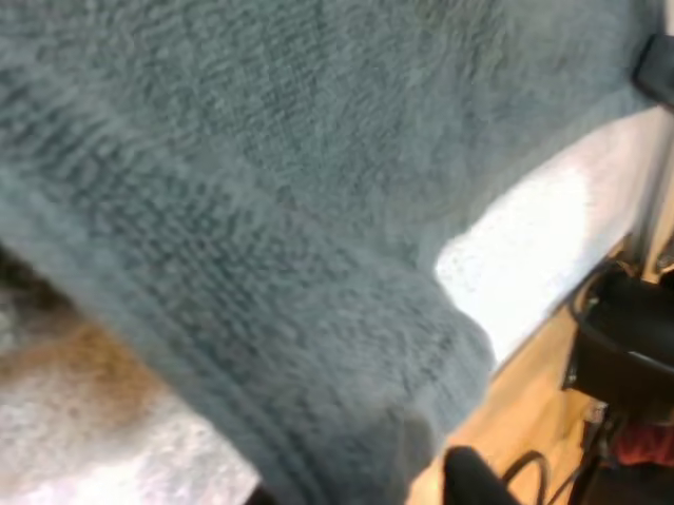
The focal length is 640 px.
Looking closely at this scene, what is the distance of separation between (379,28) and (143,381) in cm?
8.5

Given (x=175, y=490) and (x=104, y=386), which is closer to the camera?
(x=104, y=386)

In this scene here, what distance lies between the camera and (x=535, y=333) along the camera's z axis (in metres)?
0.336

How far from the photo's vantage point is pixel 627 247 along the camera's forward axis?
439 mm

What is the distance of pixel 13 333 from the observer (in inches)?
4.13

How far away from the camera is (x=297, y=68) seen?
0.380 feet

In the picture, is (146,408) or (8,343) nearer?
(8,343)

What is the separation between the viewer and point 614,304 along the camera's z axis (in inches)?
16.12

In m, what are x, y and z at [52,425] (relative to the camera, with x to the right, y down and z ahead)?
(-0.051, 0.031, 0.117)

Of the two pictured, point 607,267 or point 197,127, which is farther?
point 607,267

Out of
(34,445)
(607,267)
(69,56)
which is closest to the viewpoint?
(69,56)

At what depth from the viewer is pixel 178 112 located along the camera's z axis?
10.1 centimetres

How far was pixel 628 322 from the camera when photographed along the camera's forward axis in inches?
15.76

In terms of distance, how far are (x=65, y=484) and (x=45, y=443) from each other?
1.2 centimetres

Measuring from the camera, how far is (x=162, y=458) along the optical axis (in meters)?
0.143

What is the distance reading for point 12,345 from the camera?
0.346ft

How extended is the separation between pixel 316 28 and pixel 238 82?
0.065ft

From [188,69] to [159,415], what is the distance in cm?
7.5

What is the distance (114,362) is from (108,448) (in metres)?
0.020

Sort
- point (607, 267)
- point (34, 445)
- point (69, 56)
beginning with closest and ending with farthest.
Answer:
point (69, 56), point (34, 445), point (607, 267)

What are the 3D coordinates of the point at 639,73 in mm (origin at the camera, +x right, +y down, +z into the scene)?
(114, -67, 242)

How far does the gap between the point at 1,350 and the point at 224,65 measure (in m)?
0.058

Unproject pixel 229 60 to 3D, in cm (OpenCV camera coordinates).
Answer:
(-1.7, -3.1, 10.5)
